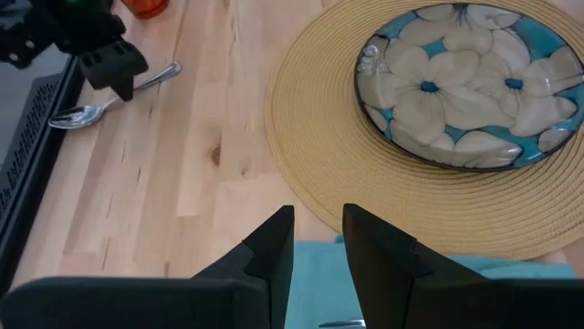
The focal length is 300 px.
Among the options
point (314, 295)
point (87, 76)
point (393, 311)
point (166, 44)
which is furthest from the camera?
point (166, 44)

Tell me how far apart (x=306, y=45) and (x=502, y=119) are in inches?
9.51

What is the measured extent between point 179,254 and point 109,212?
10.7 cm

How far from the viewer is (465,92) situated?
1.011ft

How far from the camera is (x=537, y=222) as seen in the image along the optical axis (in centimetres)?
25.2

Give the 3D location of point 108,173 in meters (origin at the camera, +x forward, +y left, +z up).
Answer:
(0.358, 0.228, -0.006)

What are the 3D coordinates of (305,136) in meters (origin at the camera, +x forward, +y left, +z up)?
(0.329, -0.012, 0.035)

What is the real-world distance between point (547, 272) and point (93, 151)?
0.49m

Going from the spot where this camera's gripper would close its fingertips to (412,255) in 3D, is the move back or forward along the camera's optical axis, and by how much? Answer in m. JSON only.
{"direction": "back", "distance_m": 0.042}

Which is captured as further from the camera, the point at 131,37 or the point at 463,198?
the point at 131,37

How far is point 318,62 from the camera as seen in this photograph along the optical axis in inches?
14.60

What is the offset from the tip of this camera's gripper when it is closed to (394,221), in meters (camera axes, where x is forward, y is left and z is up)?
(0.164, -0.083, -0.031)

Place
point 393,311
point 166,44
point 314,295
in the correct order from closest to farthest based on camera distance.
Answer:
1. point 393,311
2. point 314,295
3. point 166,44

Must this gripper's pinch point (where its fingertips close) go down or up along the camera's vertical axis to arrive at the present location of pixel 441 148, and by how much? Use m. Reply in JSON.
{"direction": "up", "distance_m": 0.038}

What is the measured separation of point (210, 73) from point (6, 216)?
29.0 centimetres

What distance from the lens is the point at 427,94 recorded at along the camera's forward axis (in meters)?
0.32

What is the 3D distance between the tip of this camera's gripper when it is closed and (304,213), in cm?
18.7

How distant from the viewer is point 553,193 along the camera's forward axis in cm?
25.9

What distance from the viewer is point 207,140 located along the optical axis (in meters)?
0.35

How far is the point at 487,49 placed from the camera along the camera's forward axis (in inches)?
12.69

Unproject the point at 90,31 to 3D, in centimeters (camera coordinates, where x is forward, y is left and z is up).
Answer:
(30.1, 21.0, 14.1)

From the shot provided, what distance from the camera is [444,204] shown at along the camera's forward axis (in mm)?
272

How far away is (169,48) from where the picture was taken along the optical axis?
0.43m

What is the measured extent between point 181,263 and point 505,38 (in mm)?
420

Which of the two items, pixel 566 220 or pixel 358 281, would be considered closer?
pixel 358 281

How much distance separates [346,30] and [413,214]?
0.830ft

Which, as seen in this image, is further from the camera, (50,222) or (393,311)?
(50,222)
